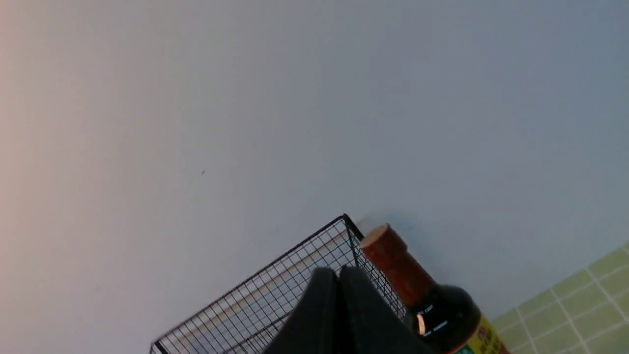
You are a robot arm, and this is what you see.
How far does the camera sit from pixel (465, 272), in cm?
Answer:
It's 60 centimeters away.
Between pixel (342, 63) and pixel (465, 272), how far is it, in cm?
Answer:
roughly 32 centimeters
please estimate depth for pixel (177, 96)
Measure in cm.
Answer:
About 56 centimeters.
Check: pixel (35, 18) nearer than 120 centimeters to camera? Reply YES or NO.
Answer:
YES
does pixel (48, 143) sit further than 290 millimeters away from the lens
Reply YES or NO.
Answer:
YES
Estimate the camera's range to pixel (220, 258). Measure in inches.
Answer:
It's about 25 inches away.
